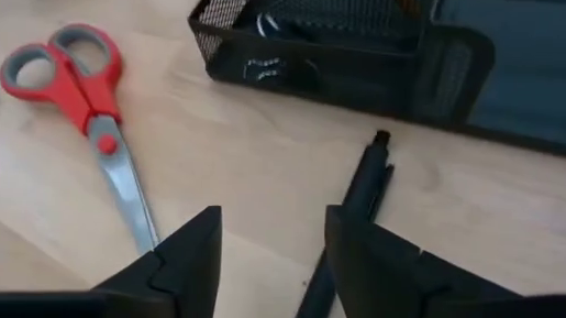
From the hand's current position, the black pen at pixel (358,189) is to the right.
Depth-wise, along the approach, the black pen at pixel (358,189) lies in front of the fingers by 34 mm.
